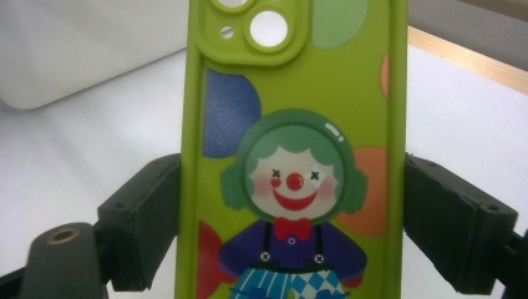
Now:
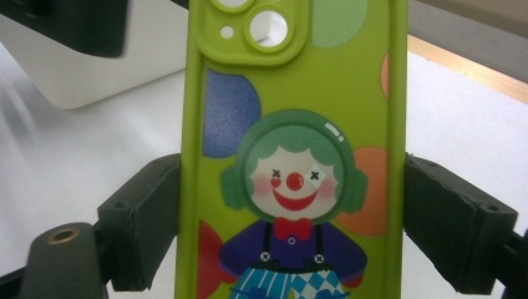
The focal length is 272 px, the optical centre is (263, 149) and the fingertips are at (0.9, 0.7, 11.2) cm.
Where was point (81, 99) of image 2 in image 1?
[42, 97]
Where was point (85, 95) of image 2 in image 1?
[45, 93]
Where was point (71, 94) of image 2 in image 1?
[29, 92]
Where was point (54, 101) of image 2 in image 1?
[11, 100]
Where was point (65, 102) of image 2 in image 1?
[24, 101]
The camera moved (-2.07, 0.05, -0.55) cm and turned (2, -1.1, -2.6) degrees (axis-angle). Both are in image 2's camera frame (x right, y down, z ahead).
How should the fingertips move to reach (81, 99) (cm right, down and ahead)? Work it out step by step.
Same point in image 1: (42, 97)
Lens distortion: small
With the camera's turn undone = (42, 97) rotated by (-2, 1.1, 2.6) degrees = (54, 98)
Disparity in x = 54 - 81 = -27 px
Pixels from centre = 54 - 263 = -209 px
Depth = (focal length * move right - pixels from centre * move ahead) / disparity = (272 * (-2.07) - (-209) * (-0.55)) / (-27) = (-563.04 - 114.95) / (-27) = -677.99 / (-27) = 25.1 cm
Right of the camera ~ -17.0 cm
Down from the camera ~ -4.7 cm
Offset = (right, down, depth) - fingertips = (-17.0, -4.7, 25.1) - (0.9, 0.7, 11.2) = (-17.9, -5.4, 13.9) cm
Between the fingers? no
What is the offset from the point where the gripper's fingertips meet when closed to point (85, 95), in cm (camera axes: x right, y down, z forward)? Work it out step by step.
Same point in image 1: (45, 93)
Lens distortion: small
With the camera's turn undone = (45, 93) rotated by (-2, 1.1, 2.6) degrees = (57, 94)
Disparity in x = 57 - 85 = -28 px
Pixels from centre = 57 - 263 = -206 px
Depth = (focal length * move right - pixels from centre * move ahead) / disparity = (272 * (-2.07) - (-206) * (-0.55)) / (-28) = (-563.04 - 113.3) / (-28) = -676.34 / (-28) = 24.2 cm
Right of the camera ~ -16.1 cm
Down from the camera ~ -4.8 cm
Offset = (right, down, depth) - fingertips = (-16.1, -4.8, 24.2) - (0.9, 0.7, 11.2) = (-17.0, -5.5, 13.0) cm
Between the fingers? no
